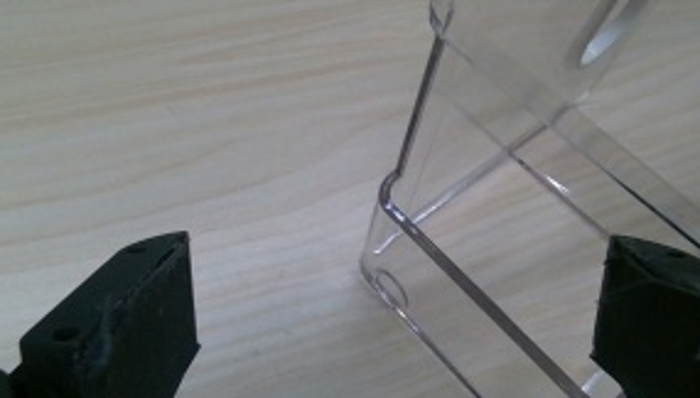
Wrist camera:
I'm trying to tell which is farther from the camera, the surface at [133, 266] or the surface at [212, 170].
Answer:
The surface at [212, 170]
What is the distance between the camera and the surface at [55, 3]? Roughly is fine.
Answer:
24 cm
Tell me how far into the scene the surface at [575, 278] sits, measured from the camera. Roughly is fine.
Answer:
19 cm
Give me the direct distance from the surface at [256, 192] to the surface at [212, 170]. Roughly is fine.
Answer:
2 cm
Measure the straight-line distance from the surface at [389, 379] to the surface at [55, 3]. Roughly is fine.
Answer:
21 cm
